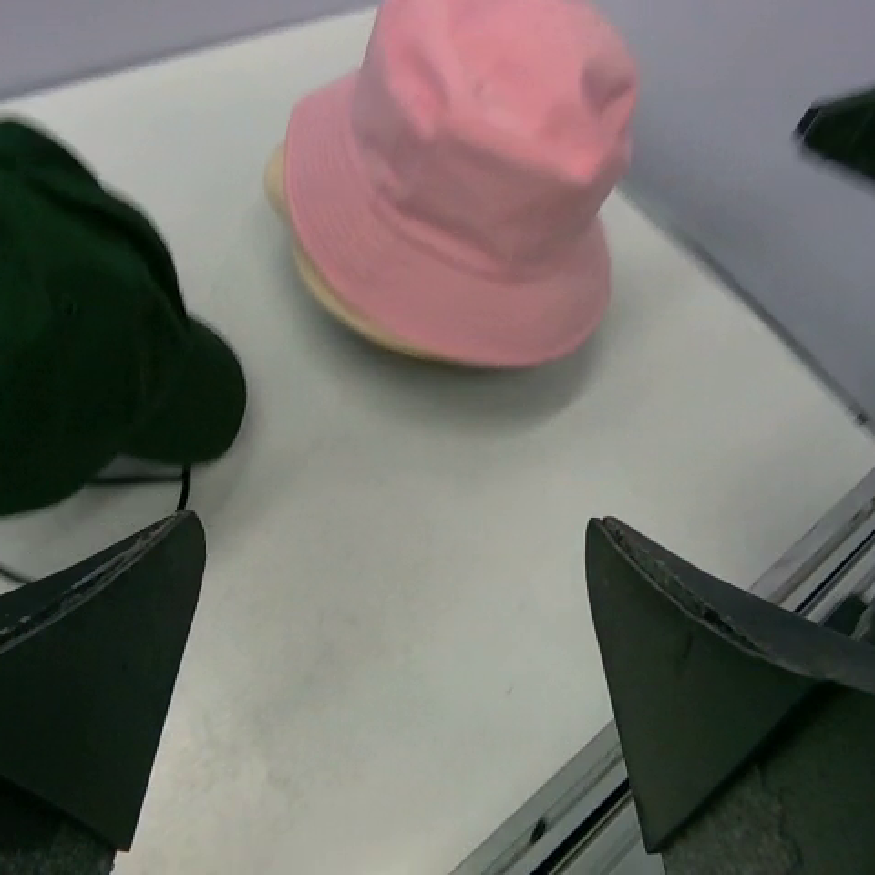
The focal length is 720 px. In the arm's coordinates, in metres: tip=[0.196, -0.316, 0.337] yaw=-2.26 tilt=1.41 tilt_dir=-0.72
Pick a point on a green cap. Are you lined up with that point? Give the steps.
Green cap: at (20, 345)
Spot straight below the gripper: (305, 739)
Error right in the picture ≈ -0.130 m
Error up in the picture ≈ 0.104 m
Picture right, in the arm's axes = (cos(yaw), sin(yaw)) = (cos(-2.26), sin(-2.26)) = (-0.636, -0.772)
Picture up, in the arm's axes = (-sin(yaw), cos(yaw)) = (0.772, -0.636)
Move = error right × picture right + error up × picture up = -0.130 × (-0.636, -0.772) + 0.104 × (0.772, -0.636) = (0.163, 0.034) m
New position = tip + move = (0.196, -0.316) + (0.163, 0.034) = (0.359, -0.282) m
Distance to move = √(0.163² + 0.034²) = 0.167 m
Lined up (within 0.02 m)? 0.167 ≥ 0.02, so no
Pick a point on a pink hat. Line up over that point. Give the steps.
Pink hat: at (451, 172)
Spot straight below the gripper: (305, 739)
Error right in the picture ≈ 0.041 m
Error up in the picture ≈ 0.263 m
Picture right, in the arm's axes = (cos(yaw), sin(yaw)) = (cos(-2.26), sin(-2.26)) = (-0.636, -0.772)
Picture up, in the arm's axes = (-sin(yaw), cos(yaw)) = (0.772, -0.636)
Move = error right × picture right + error up × picture up = 0.041 × (-0.636, -0.772) + 0.263 × (0.772, -0.636) = (0.177, -0.199) m
New position = tip + move = (0.196, -0.316) + (0.177, -0.199) = (0.373, -0.515) m
Distance to move = √(0.177² + (-0.199)²) = 0.266 m
Lined up before the move (within 0.02 m)? 0.266 ≥ 0.02, so no
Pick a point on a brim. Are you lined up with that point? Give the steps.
Brim: at (195, 423)
Spot straight below the gripper: (305, 739)
Error right in the picture ≈ -0.084 m
Error up in the picture ≈ 0.157 m
Picture right, in the arm's axes = (cos(yaw), sin(yaw)) = (cos(-2.26), sin(-2.26)) = (-0.636, -0.772)
Picture up, in the arm's axes = (-sin(yaw), cos(yaw)) = (0.772, -0.636)
Move = error right × picture right + error up × picture up = -0.084 × (-0.636, -0.772) + 0.157 × (0.772, -0.636) = (0.175, -0.035) m
New position = tip + move = (0.196, -0.316) + (0.175, -0.035) = (0.371, -0.351) m
Distance to move = √(0.175² + (-0.035)²) = 0.178 m
Lined up (within 0.02 m)? 0.178 ≥ 0.02, so no
